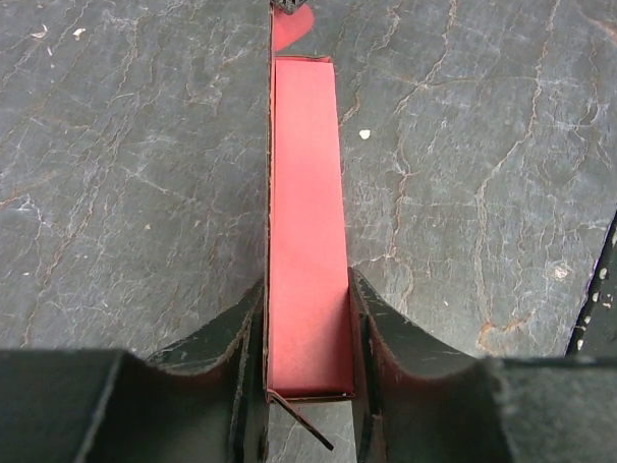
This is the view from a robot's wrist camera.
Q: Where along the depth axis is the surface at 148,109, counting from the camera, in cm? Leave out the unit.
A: 24.5
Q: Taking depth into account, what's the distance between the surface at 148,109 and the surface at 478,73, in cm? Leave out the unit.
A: 21.5
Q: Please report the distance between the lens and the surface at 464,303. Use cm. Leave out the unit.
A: 20.5
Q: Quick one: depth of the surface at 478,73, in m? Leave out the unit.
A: 0.264
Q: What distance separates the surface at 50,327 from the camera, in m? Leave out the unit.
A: 0.195
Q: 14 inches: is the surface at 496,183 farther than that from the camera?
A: No
